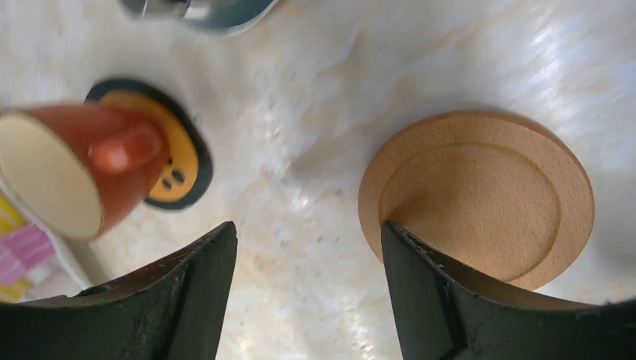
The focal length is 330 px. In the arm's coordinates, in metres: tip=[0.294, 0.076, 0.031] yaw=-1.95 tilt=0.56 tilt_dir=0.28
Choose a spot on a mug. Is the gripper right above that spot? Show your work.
Mug: at (85, 153)
Going straight down, the gripper lands at: (324, 207)
Offset right in the image ~ -0.080 m
Offset up in the image ~ 0.038 m
Image right, in the arm's axes = (cos(yaw), sin(yaw)) = (cos(-1.95), sin(-1.95)) = (-0.370, -0.929)
Image up, in the arm's axes = (-sin(yaw), cos(yaw)) = (0.929, -0.370)
Move = offset right * image right + offset up * image up = -0.080 * (-0.370, -0.929) + 0.038 * (0.929, -0.370) = (0.065, 0.060) m
Goal = tip + move = (0.294, 0.076) + (0.065, 0.060) = (0.359, 0.136) m
Distance to move = sqrt(0.065**2 + 0.060**2) = 0.088 m
Lined up (within 0.02 m)? 0.088 >= 0.02, so no
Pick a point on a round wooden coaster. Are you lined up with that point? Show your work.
Round wooden coaster: at (475, 179)
Going straight down, the gripper lands at: (324, 207)
Offset right in the image ~ 0.065 m
Offset up in the image ~ 0.030 m
Image right, in the arm's axes = (cos(yaw), sin(yaw)) = (cos(-1.95), sin(-1.95)) = (-0.370, -0.929)
Image up, in the arm's axes = (-sin(yaw), cos(yaw)) = (0.929, -0.370)
Move = offset right * image right + offset up * image up = 0.065 * (-0.370, -0.929) + 0.030 * (0.929, -0.370) = (0.004, -0.071) m
Goal = tip + move = (0.294, 0.076) + (0.004, -0.071) = (0.298, 0.005) m
Distance to move = sqrt(0.004**2 + (-0.071)**2) = 0.071 m
Lined up (within 0.02 m)? 0.071 >= 0.02, so no
